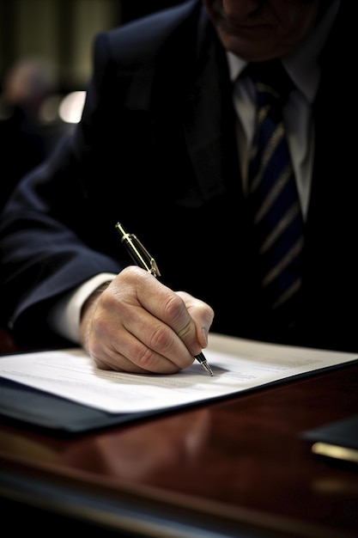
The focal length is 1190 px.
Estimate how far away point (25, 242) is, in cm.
117.5
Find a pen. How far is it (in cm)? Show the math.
Location: (150, 267)
Edge pixels: (119, 223), (212, 374)
Size in the image = sqrt((212 - 119)^2 + (374 - 223)^2) = 177 px
Actual size ≈ 14.7 cm
Distance = focal length * actual size / size in the image = 1190 * 14.7 / 177 = 98.8 cm
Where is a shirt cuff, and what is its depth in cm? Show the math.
Location: (73, 308)
Edge pixels: (56, 332), (101, 272)
Size in the image = sqrt((101 - 56)^2 + (332 - 272)^2) = 75 px
Actual size ≈ 6.7 cm
Distance = focal length * actual size / size in the image = 1190 * 6.7 / 75 = 106.3 cm
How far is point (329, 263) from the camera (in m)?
1.169
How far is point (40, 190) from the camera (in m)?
1.267
